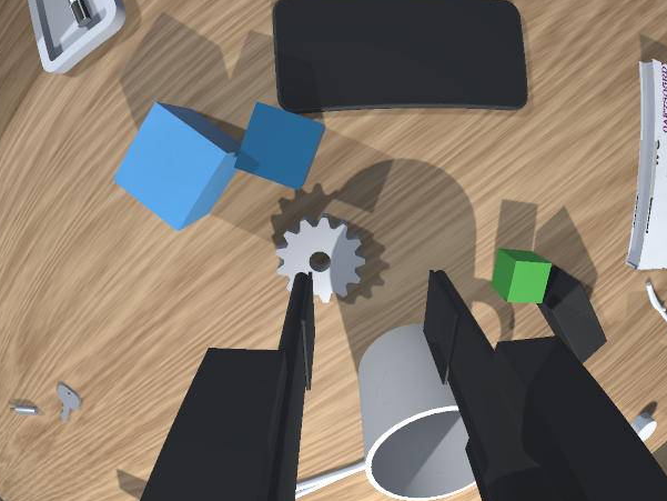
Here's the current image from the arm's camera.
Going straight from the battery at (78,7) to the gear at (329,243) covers 23.6 cm.
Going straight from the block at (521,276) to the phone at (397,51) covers 14.8 cm.
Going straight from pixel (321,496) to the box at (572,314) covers 27.2 cm.
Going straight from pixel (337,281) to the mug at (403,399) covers 7.8 cm.
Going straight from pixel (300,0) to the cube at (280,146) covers 9.1 cm.
